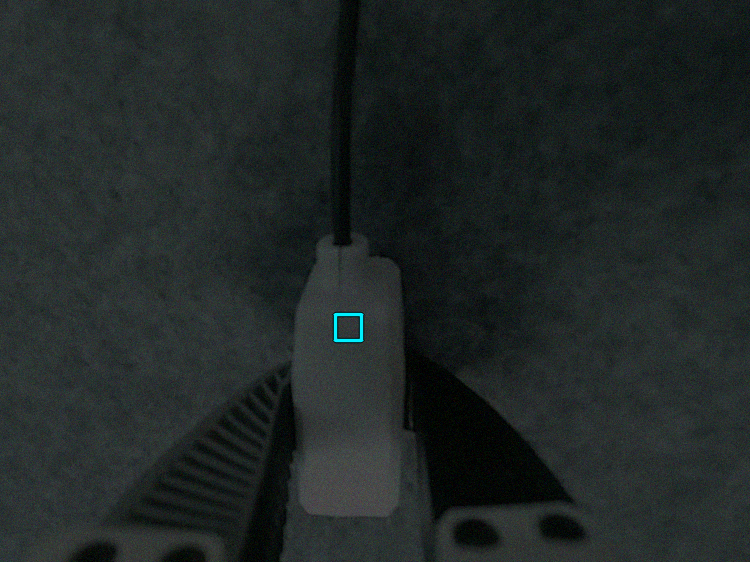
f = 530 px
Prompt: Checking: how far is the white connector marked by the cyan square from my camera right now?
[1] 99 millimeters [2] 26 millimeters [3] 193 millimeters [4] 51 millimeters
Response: 1

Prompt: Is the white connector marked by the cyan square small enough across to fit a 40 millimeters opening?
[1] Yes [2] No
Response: 1

